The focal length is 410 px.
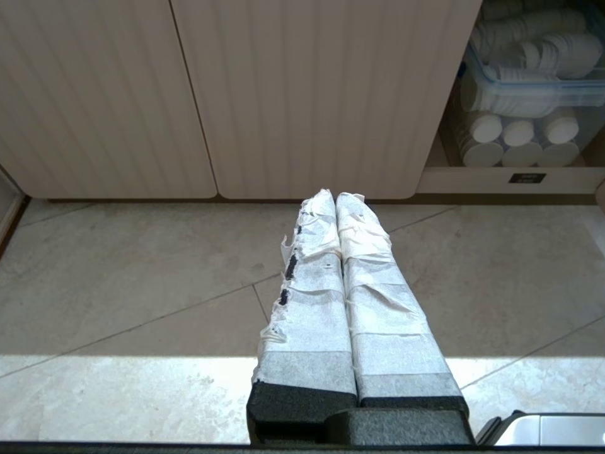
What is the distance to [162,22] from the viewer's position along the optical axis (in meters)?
0.580

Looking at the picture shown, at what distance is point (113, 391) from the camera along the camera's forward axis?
2.351 ft

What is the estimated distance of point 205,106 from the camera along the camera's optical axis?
702 mm

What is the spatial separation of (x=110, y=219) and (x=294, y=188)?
43.4 centimetres

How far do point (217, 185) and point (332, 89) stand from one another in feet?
1.092

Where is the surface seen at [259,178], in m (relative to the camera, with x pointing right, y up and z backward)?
(-0.087, 0.101, -0.852)

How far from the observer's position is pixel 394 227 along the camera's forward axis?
0.920m

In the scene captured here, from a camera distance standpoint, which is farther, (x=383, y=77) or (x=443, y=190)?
(x=443, y=190)

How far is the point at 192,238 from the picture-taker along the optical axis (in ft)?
2.976

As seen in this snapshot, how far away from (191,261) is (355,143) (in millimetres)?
421

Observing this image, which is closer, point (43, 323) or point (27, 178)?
point (43, 323)

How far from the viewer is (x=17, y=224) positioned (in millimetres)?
928

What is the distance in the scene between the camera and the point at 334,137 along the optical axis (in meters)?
0.763

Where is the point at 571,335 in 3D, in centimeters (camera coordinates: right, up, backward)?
(51.4, -20.7, -77.1)

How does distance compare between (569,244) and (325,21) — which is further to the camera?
(569,244)

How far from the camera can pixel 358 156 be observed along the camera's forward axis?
80.1cm

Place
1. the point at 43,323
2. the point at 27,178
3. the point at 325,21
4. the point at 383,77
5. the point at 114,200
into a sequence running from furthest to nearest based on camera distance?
the point at 114,200, the point at 27,178, the point at 43,323, the point at 383,77, the point at 325,21

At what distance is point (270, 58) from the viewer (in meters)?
0.629

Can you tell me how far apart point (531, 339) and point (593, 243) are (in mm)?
302

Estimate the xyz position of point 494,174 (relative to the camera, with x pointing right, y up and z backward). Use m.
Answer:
(0.415, 0.112, -0.880)

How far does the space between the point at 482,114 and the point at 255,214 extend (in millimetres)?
519

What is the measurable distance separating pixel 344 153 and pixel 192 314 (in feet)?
1.423

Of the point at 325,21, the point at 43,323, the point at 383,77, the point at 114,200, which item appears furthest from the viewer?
the point at 114,200
